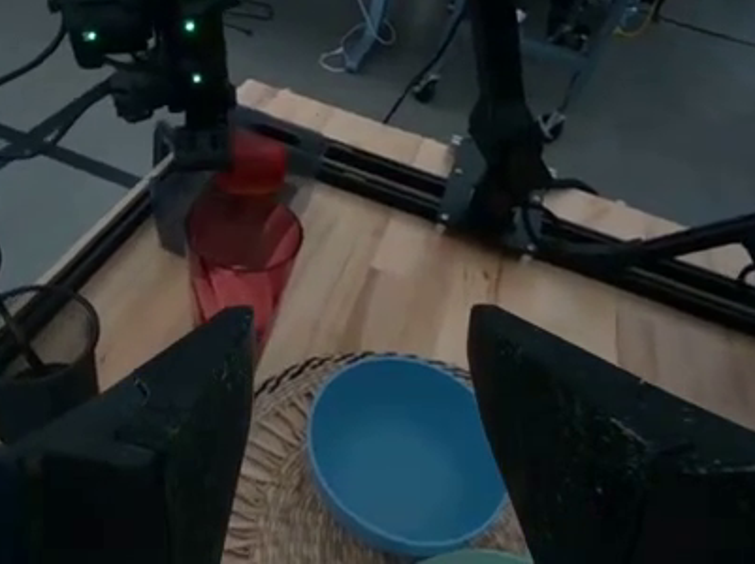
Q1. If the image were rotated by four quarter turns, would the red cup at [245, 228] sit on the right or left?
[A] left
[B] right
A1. [A] left

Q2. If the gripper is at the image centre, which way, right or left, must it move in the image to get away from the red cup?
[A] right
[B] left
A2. [A] right

